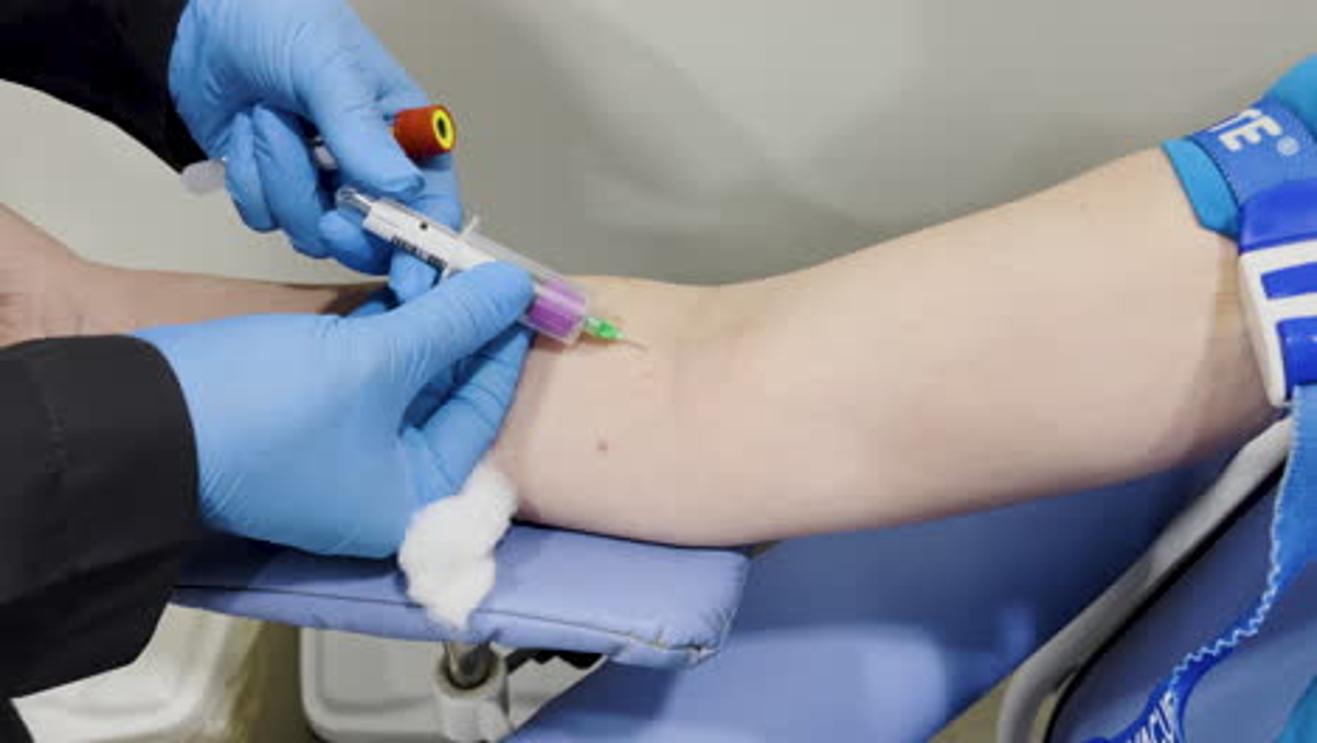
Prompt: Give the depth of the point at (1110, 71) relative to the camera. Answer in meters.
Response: 0.831 meters

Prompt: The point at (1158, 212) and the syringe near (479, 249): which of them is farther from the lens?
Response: The syringe near (479, 249)

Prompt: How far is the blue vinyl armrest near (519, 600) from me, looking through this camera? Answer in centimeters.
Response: 58.8 centimeters

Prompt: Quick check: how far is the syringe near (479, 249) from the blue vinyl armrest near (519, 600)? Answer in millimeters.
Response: 144 millimeters

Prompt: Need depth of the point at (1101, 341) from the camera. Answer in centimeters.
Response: 55.2 centimeters

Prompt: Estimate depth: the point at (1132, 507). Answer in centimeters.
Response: 69.3 centimeters

